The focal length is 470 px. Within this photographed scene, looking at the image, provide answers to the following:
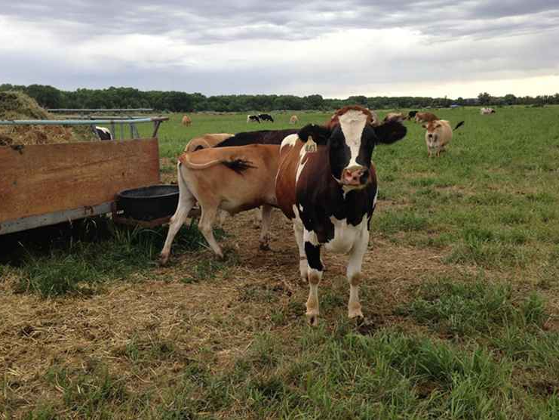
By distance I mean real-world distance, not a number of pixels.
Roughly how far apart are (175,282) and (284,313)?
1.41m

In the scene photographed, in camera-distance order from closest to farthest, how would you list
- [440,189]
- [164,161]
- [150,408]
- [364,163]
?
[150,408] < [364,163] < [440,189] < [164,161]

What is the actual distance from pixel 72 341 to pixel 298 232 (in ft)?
8.06

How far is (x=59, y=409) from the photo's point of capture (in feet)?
9.47

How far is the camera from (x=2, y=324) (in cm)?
397

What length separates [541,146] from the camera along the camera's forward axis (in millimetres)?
16069

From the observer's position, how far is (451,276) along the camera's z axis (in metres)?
5.09

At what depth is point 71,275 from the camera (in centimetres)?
484

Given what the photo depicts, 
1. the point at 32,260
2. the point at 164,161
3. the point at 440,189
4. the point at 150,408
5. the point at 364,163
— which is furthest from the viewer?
the point at 164,161

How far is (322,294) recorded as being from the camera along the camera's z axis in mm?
4728

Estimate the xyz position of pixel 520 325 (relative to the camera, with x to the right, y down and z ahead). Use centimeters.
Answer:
(202, 96, 393)

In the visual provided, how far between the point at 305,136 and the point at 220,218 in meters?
3.62

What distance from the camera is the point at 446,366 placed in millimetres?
3179

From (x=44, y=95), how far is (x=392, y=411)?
47.2 ft

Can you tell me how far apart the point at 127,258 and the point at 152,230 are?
0.59 m

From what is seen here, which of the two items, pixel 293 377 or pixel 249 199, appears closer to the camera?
pixel 293 377

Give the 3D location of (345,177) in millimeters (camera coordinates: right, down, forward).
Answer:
(471, -236, 3362)

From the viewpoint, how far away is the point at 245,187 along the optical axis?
581cm

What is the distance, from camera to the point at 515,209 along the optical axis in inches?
297

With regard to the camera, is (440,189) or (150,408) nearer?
(150,408)

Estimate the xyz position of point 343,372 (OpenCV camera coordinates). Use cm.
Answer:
(45, 113, 326)

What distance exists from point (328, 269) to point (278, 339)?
189 centimetres
